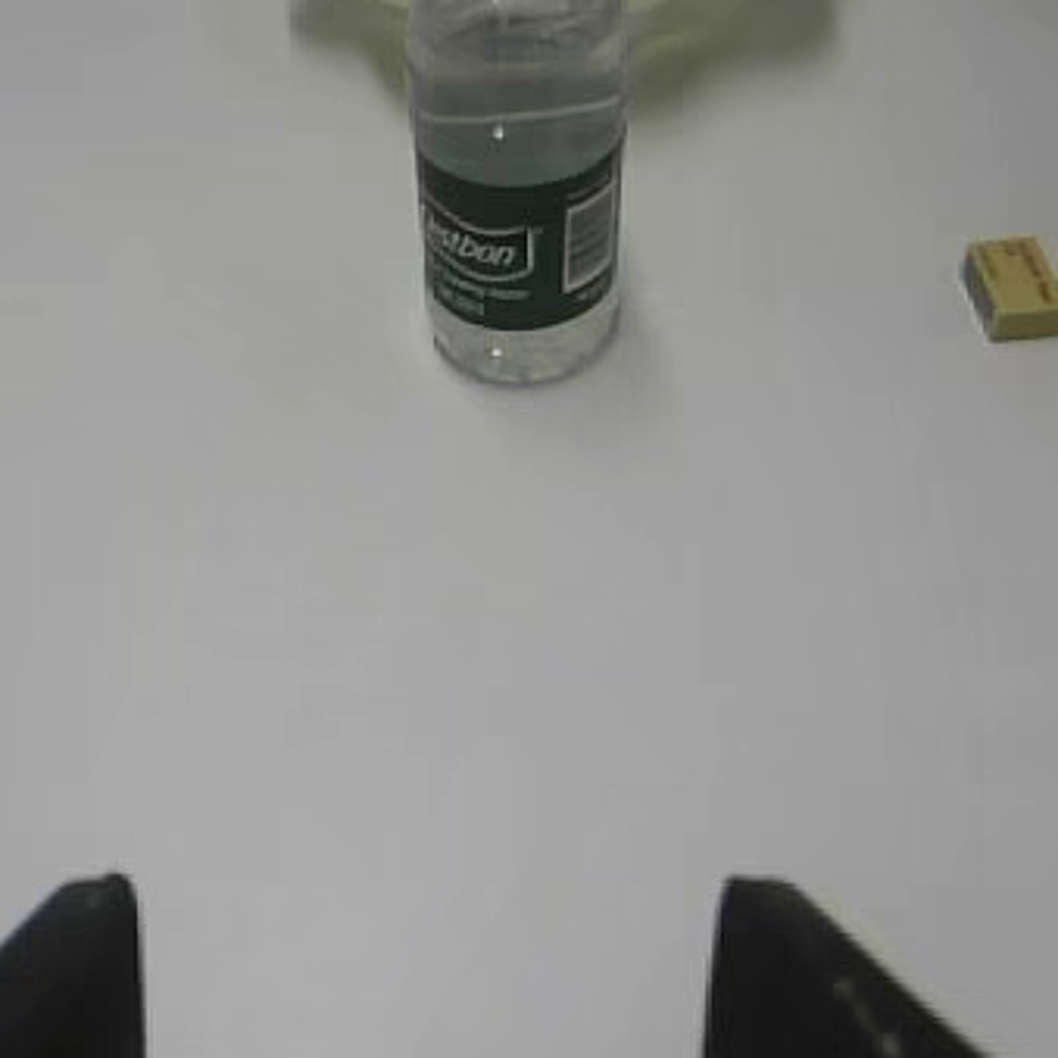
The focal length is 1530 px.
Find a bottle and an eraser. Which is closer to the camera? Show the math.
Bottle: pixel (513, 39), depth ≈ 37.9 cm
Eraser: pixel (1012, 282), depth ≈ 46.1 cm
Compare the depths: 37.9 < 46.1
Closer: bottle
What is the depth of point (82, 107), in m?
0.566
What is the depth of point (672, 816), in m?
0.371
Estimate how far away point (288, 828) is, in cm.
37.7
